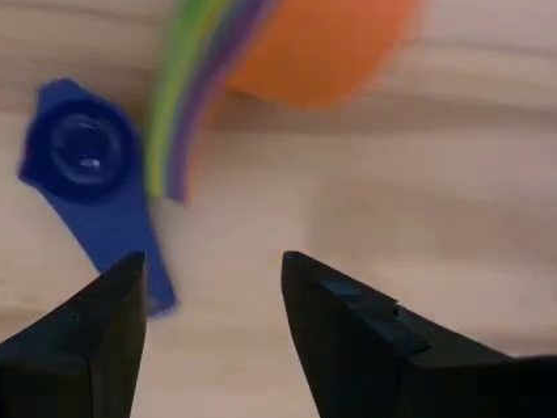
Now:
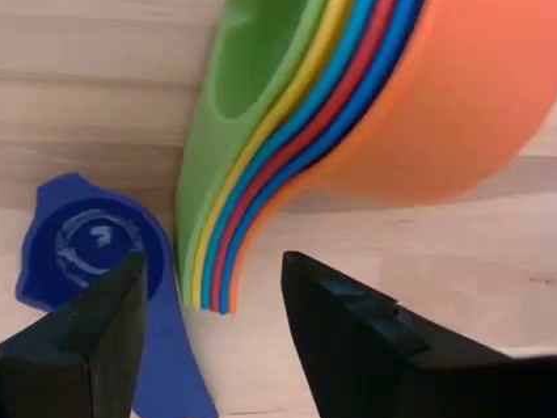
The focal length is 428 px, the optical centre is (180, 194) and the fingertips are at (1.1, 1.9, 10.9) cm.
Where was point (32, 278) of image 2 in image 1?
[31, 164]
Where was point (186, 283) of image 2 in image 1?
[150, 174]
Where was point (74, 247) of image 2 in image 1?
[64, 133]
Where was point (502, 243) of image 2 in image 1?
[418, 168]
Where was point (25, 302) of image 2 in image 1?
[25, 181]
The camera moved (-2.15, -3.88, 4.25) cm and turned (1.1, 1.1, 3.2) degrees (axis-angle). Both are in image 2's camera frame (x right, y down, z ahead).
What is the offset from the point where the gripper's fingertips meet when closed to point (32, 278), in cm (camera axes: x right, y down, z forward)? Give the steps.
Same point in image 1: (31, 164)
Lens distortion: small
Corrected for the turn = (31, 164) rotated by (-1.1, -1.1, -3.2) degrees = (21, 181)
Parallax in y = 181 − 278 = -97 px
Pixels from centre = 181 − 194 = -13 px
Depth = (focal length × move down − pixels from centre × move ahead) / parallax = (428 × (-3.88) − (-13) × 4.25) / (-97) = (-1660.64 − (-55.25)) / (-97) = -1605.39 / (-97) = 16.6 cm
Right of the camera = (x − centre x) × depth / focal length = (32 − 180) × 16.6 / 428 = -5.7 cm
Down from the camera = (y − centre y) × depth / focal length = (278 − 194) × 16.6 / 428 = 3.3 cm
From the fingertips = (right, down, depth) − fingertips = (-5.7, 3.3, 16.6) − (1.1, 1.9, 10.9) = (-6.8, 1.4, 5.7) cm
Would the fingertips close on that exact spot? no
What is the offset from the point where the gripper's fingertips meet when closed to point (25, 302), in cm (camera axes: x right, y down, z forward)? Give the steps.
Same point in image 1: (25, 181)
Lens distortion: small
Corrected for the turn = (25, 181) rotated by (-1.1, -1.1, -3.2) degrees = (15, 198)
Parallax in y = 198 − 302 = -104 px
Pixels from centre = 198 − 194 = 4 px
Depth = (focal length × move down − pixels from centre × move ahead) / parallax = (428 × (-3.88) − 4 × 4.25) / (-104) = (-1660.64 − 17) / (-104) = -1677.64 / (-104) = 16.1 cm
Right of the camera = (x − centre x) × depth / focal length = (25 − 180) × 16.1 / 428 = -5.8 cm
Down from the camera = (y − centre y) × depth / focal length = (302 − 194) × 16.1 / 428 = 4.1 cm
From the fingertips = (right, down, depth) − fingertips = (-5.8, 4.1, 16.1) − (1.1, 1.9, 10.9) = (-6.9, 2.2, 5.2) cm
Would the fingertips close on that exact spot? no
